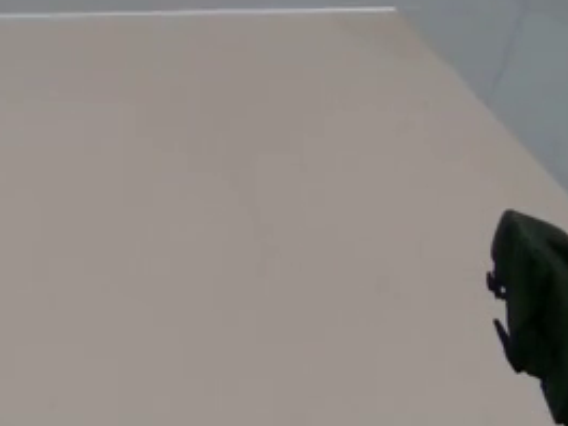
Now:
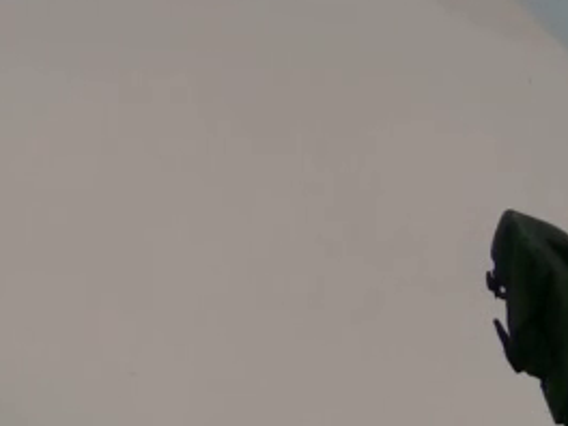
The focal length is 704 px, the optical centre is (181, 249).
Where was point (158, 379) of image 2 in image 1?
[81, 409]
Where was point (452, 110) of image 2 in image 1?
[355, 136]
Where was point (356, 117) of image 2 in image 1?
[265, 144]
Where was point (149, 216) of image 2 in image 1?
[68, 246]
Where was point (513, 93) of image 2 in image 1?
[409, 119]
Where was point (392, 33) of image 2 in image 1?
[297, 63]
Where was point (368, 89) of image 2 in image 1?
[276, 117]
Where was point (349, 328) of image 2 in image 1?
[265, 348]
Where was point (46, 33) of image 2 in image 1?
out of view
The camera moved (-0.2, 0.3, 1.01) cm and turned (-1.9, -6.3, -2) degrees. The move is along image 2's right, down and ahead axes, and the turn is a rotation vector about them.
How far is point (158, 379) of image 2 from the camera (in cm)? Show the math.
In image 1: (81, 409)
Lens distortion: small
Without the rotation = (81, 409) rotated by (1.9, 6.3, 2) degrees = (154, 381)
Disparity in x = 154 - 158 = -4 px, too small to triangulate
Depth by eye ≈ 35.7 cm
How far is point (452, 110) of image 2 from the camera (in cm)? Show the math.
In image 1: (355, 136)
Lens distortion: small
Without the rotation = (355, 136) rotated by (1.9, 6.3, 2) degrees = (446, 115)
Disparity in x = 446 - 452 = -6 px, too small to triangulate
Depth by eye ≈ 52.3 cm
